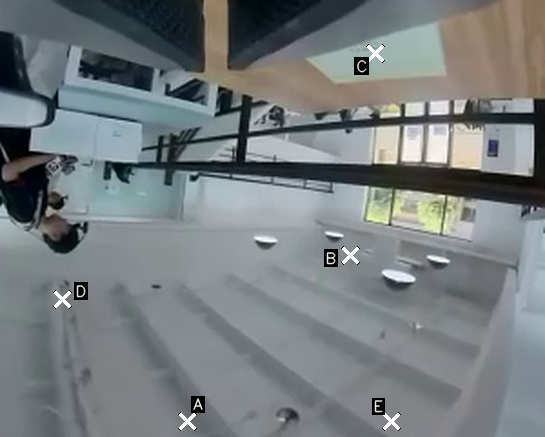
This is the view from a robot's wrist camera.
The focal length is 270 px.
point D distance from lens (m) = 3.84
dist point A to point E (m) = 2.58
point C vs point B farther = point B
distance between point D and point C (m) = 5.38
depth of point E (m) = 3.15
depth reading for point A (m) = 2.63
